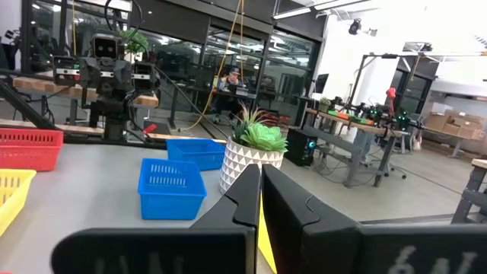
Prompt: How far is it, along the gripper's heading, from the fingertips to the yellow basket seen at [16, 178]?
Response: 22 cm

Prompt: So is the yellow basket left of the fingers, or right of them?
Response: left

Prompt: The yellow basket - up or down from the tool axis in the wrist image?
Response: down

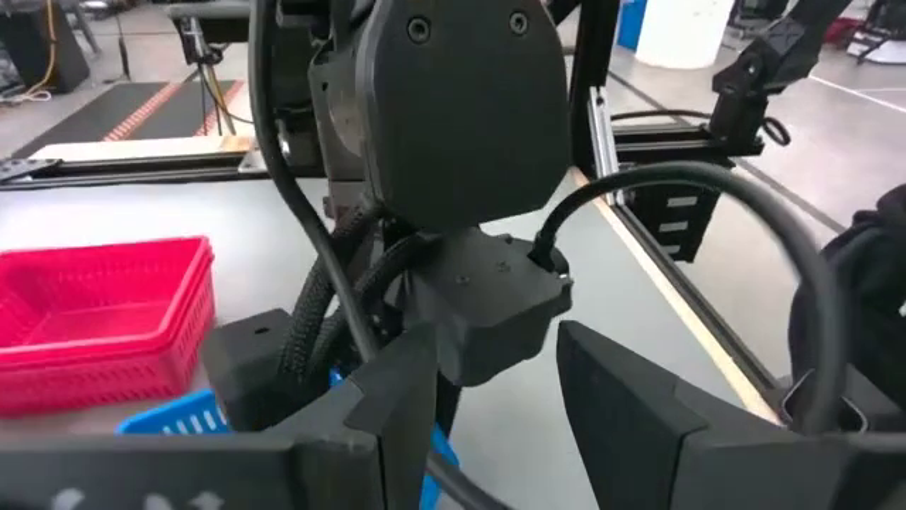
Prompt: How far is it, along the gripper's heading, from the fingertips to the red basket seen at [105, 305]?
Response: 26 cm

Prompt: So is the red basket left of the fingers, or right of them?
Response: left

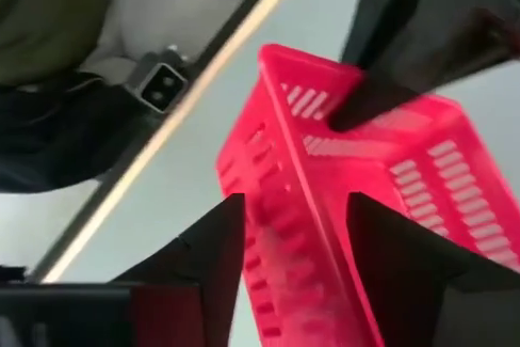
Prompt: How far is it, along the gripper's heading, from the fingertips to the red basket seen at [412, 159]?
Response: 8 cm

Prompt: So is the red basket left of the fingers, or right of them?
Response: right

